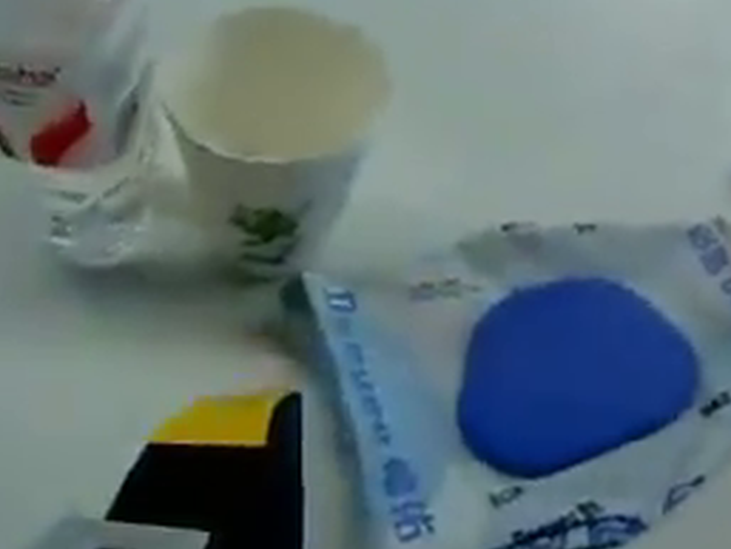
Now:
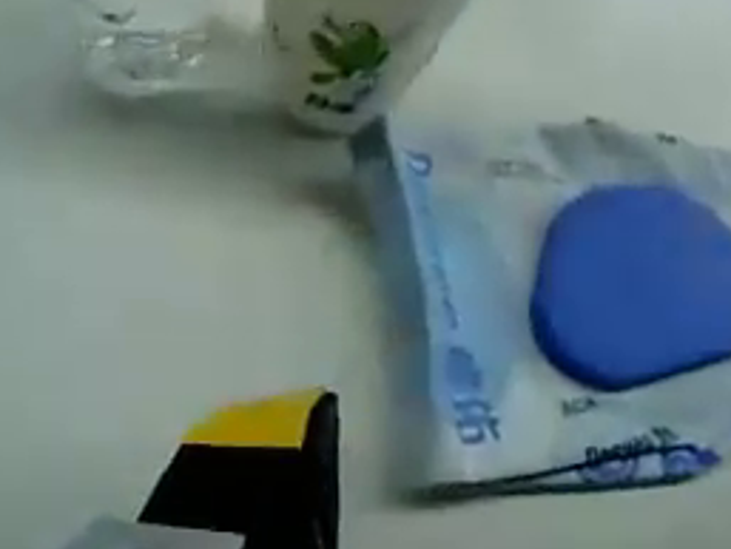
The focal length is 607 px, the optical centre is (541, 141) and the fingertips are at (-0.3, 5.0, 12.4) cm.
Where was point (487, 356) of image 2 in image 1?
[421, 462]
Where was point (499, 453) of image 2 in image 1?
[434, 545]
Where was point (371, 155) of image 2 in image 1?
[297, 306]
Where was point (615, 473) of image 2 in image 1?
[546, 548]
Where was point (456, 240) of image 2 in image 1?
[384, 363]
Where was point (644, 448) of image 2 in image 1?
[570, 523]
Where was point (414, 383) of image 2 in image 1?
[355, 494]
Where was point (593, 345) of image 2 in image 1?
[518, 438]
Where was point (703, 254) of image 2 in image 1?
[625, 334]
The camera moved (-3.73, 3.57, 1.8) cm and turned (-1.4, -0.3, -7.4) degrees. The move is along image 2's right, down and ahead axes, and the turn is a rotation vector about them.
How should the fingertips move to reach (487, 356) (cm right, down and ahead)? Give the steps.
In image 1: (421, 462)
Lens distortion: too large to triangulate
Estimated depth ~ 16.3 cm
Right of the camera ~ -1.5 cm
Down from the camera ~ 6.1 cm
From the fingertips = (right, down, depth) - fingertips = (-1.5, 6.1, 16.3) - (-0.3, 5.0, 12.4) = (-1.2, 1.1, 3.9) cm
Between the fingers? no
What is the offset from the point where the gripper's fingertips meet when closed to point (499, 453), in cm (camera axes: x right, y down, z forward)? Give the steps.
In image 1: (434, 545)
Lens distortion: too large to triangulate
Estimated depth ~ 14.3 cm
Right of the camera ~ -1.1 cm
Down from the camera ~ 8.1 cm
From the fingertips = (right, down, depth) - fingertips = (-1.1, 8.1, 14.3) - (-0.3, 5.0, 12.4) = (-0.8, 3.1, 1.9) cm
Between the fingers? no
